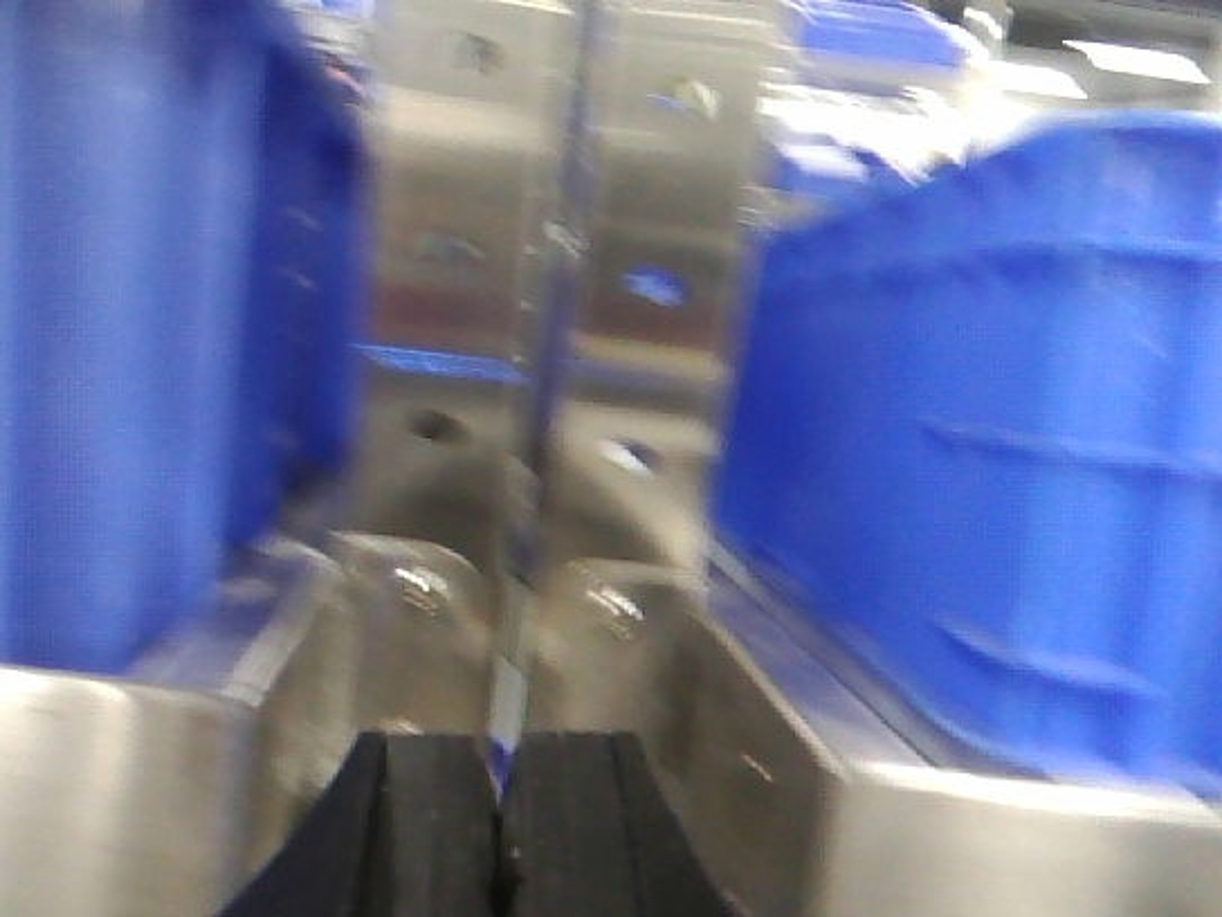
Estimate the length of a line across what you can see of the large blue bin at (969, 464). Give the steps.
True size ~ 14.2 cm
Endpoints: (969, 167), (969, 740)
Size in the image = 740 - 167 = 573 px
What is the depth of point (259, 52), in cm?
29.9
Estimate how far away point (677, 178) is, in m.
0.307
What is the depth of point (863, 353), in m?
0.383
